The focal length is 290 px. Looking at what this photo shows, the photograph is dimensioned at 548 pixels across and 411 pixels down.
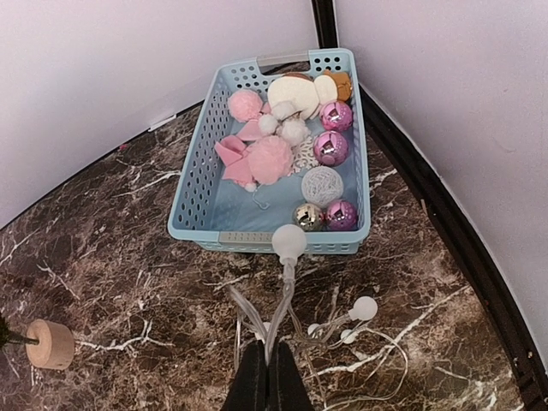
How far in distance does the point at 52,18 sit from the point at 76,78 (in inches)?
4.80

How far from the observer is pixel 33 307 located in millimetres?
409

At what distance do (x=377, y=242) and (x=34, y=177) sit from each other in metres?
0.693

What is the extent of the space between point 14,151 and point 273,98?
54.0 cm

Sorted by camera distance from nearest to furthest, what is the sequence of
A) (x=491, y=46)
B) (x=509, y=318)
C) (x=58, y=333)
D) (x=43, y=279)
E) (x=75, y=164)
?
1. (x=491, y=46)
2. (x=509, y=318)
3. (x=58, y=333)
4. (x=43, y=279)
5. (x=75, y=164)

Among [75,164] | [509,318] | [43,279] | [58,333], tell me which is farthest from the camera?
[75,164]

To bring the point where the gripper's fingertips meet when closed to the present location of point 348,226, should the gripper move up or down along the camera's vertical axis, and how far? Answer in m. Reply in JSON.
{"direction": "up", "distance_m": 0.029}

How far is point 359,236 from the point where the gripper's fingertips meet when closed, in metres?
0.179

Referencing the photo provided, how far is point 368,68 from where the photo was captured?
45.4cm

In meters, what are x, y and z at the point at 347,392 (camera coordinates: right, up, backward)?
(0.085, -0.196, -0.257)

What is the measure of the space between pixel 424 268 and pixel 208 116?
1.114 ft

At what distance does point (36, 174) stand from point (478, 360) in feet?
2.742

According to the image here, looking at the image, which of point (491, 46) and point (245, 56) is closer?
point (491, 46)

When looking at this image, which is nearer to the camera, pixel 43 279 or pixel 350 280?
pixel 350 280

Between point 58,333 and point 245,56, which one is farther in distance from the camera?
point 245,56

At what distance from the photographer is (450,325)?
259 millimetres

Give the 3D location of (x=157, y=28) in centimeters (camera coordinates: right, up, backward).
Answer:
(-18.0, 29.5, -40.5)

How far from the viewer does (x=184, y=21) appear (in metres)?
0.413

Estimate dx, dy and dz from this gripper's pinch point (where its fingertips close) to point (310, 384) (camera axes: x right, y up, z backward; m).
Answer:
(0.047, -0.138, -0.178)

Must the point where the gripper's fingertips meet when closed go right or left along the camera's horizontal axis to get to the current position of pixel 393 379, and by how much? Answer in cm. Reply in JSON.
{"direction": "right", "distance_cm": 13.3}

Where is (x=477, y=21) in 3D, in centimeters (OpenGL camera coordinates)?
(20.0, 17.4, -18.9)

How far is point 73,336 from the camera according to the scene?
14.29 inches

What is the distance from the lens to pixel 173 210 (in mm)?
314

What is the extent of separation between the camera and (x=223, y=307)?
336mm

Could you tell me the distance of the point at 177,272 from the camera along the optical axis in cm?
37.3

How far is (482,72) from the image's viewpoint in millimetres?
218

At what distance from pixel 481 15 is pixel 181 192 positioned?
1.204ft
